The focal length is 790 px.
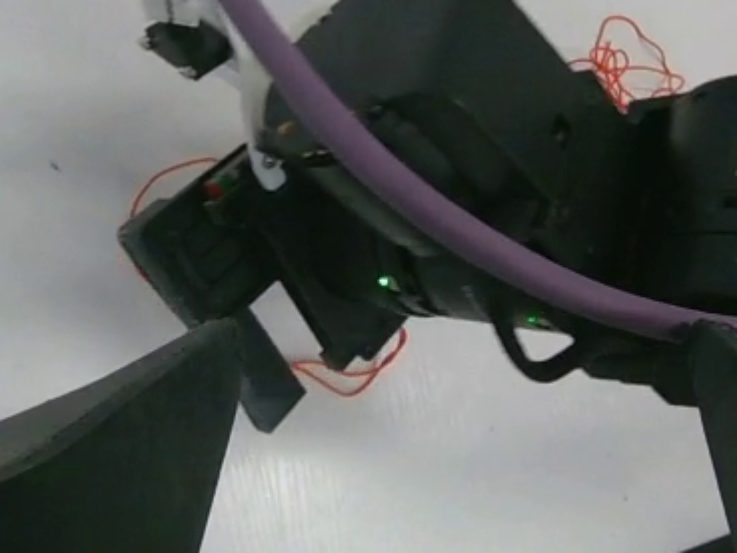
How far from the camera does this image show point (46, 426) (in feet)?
0.322

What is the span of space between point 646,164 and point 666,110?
0.017 metres

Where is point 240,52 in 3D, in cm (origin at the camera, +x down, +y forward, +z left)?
(-6.7, 23.8, 3.7)

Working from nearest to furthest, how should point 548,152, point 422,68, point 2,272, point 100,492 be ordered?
point 100,492
point 422,68
point 548,152
point 2,272

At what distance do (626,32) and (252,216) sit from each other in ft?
1.302

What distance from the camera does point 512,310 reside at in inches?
8.79

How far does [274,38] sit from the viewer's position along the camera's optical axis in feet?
0.588

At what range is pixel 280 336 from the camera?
1.390ft

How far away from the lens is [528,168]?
0.180 metres

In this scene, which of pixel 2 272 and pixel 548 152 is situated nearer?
pixel 548 152

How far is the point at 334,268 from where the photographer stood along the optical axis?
0.284 m

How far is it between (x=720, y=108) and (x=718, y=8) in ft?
1.622

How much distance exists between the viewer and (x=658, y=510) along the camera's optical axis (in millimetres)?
481

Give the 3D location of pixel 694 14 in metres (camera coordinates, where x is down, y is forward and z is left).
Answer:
(-0.210, 0.592, -0.261)

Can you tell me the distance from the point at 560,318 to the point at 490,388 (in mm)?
257

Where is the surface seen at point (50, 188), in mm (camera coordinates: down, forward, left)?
(-43, 401, 152)

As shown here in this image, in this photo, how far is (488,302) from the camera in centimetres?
22.9

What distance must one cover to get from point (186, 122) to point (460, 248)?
0.983 ft

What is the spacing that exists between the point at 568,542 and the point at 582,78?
0.338 m

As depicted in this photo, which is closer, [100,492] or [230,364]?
[100,492]

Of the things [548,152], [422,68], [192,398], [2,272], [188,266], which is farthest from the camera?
[2,272]

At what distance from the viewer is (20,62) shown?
0.409 metres

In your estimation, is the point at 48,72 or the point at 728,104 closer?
the point at 728,104
